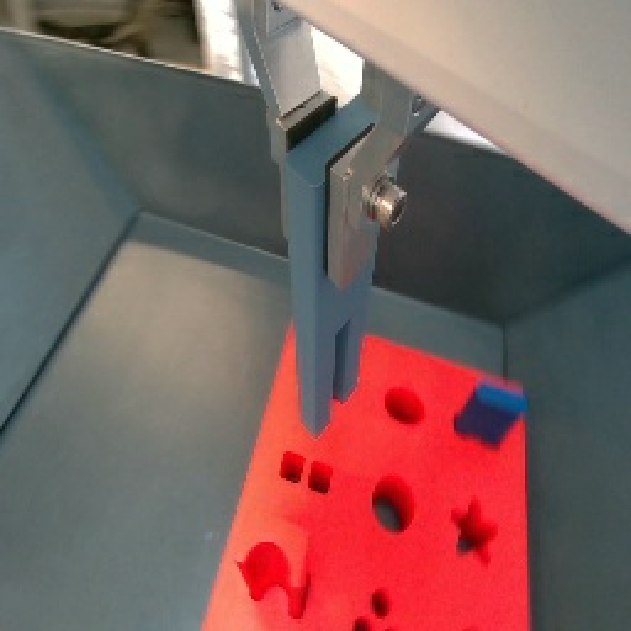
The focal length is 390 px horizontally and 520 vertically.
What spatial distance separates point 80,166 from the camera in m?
0.468

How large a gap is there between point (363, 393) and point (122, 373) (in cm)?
26.2

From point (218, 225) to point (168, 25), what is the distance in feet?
5.693

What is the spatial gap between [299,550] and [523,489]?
22.2cm

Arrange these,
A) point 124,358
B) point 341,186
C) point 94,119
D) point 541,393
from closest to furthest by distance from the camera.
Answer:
point 341,186 < point 541,393 < point 124,358 < point 94,119

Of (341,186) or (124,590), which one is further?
(124,590)

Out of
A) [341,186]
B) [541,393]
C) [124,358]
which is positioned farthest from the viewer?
[124,358]

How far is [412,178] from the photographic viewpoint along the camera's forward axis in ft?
1.324

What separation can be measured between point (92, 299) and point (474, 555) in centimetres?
45.0

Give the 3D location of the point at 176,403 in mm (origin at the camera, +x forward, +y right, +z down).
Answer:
(406, -140, 70)

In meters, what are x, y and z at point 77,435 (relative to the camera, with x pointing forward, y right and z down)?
(0.387, -0.234, 0.091)

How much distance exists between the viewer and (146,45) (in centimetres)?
173.8

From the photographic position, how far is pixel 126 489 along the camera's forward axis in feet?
1.199

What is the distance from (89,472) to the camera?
37.2cm

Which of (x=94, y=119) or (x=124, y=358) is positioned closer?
(x=124, y=358)

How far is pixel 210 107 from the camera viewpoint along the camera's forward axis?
1.333ft

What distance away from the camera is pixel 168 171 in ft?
1.547

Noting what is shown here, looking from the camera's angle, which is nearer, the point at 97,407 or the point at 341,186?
the point at 341,186

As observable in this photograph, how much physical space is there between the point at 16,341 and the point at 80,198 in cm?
14.6

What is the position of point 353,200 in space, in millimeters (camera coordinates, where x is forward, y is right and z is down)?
(126, 15, -28)

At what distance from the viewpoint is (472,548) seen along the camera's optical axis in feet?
1.074

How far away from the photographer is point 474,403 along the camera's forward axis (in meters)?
0.315

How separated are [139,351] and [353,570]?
0.945ft
